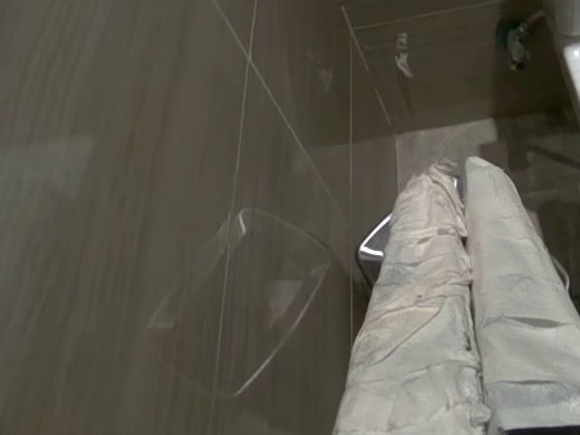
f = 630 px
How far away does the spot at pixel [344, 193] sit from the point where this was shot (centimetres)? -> The distance between the lens and the spot at pixel [344, 193] is 76.3 cm.
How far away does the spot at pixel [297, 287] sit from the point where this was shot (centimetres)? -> The distance between the lens and the spot at pixel [297, 287] is 56.7 cm.
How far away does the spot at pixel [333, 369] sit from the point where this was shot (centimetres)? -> The distance between the lens and the spot at pixel [333, 369] is 62.5 cm.
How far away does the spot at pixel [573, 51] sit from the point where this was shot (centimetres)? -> The distance between the lens and the spot at pixel [573, 51] is 59.7 cm.
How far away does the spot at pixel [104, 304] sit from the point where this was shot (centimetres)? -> The distance between the lens and the spot at pixel [104, 304] is 31.8 cm.
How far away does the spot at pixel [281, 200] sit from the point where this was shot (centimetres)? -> The distance between the lens and the spot at pixel [281, 200] is 56.4 cm.
